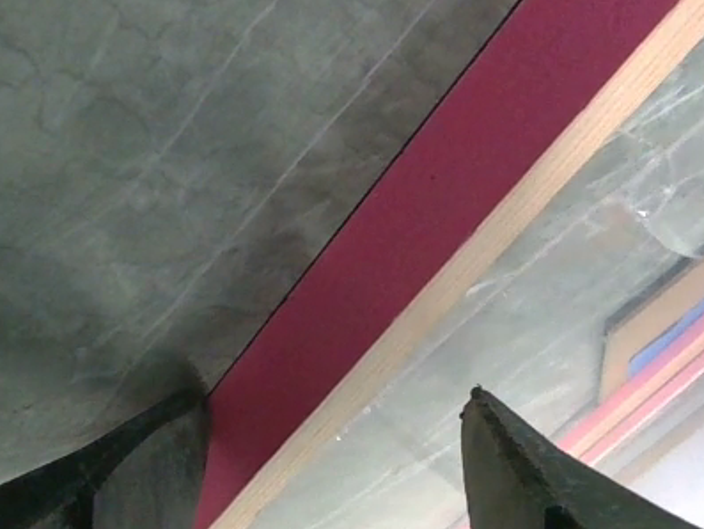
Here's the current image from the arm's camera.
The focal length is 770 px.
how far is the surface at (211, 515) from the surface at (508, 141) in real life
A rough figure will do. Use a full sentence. The distance from the surface at (508, 141) to the surface at (211, 515) is 4 inches.
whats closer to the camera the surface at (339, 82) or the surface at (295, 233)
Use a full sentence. Measured from the camera, the closer of the surface at (339, 82) and the surface at (295, 233) is the surface at (339, 82).
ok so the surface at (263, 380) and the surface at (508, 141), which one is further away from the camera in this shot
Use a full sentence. Of the surface at (263, 380) and the surface at (508, 141), the one farther from the camera is the surface at (263, 380).
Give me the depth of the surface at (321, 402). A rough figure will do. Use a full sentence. The distance between the lens and the surface at (321, 402) is 5 inches.
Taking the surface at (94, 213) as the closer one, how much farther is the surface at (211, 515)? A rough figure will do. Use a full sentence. The offset in depth of the surface at (211, 515) relative to the surface at (94, 213) is 2 inches.
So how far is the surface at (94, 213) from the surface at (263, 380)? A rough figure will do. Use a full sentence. The real-world distance between the surface at (94, 213) and the surface at (263, 380) is approximately 2 inches.
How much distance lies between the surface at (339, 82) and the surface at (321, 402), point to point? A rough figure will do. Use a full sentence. The direct distance between the surface at (339, 82) and the surface at (321, 402) works out to 2 inches.
